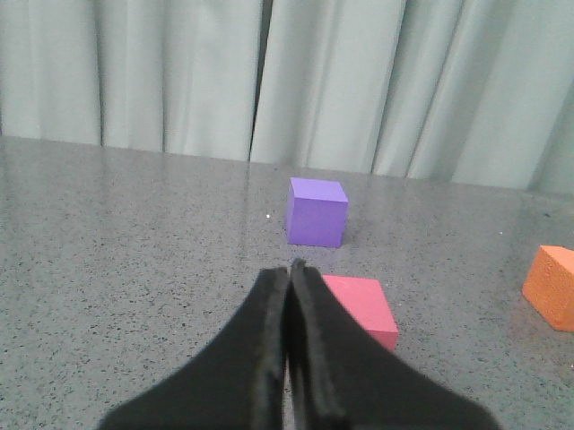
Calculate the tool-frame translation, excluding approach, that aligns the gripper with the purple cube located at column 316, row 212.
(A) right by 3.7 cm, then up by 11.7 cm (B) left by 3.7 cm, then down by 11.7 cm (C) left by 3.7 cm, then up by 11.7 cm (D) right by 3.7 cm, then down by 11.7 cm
(D) right by 3.7 cm, then down by 11.7 cm

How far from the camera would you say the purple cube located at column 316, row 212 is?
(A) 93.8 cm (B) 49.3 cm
(B) 49.3 cm

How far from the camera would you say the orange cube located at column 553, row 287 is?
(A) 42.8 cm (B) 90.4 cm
(A) 42.8 cm

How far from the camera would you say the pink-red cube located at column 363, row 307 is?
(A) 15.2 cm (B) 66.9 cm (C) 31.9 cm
(C) 31.9 cm

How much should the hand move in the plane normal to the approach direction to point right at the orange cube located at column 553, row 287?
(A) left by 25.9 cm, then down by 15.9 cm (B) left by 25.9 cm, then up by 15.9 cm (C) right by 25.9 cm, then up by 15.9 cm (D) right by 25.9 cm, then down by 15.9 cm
(D) right by 25.9 cm, then down by 15.9 cm

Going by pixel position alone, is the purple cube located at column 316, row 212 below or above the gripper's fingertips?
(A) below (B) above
(B) above

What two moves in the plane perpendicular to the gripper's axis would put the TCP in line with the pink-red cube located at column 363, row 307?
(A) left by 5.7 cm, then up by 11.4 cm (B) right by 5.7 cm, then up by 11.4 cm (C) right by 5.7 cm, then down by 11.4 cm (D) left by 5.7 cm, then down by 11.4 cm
(C) right by 5.7 cm, then down by 11.4 cm

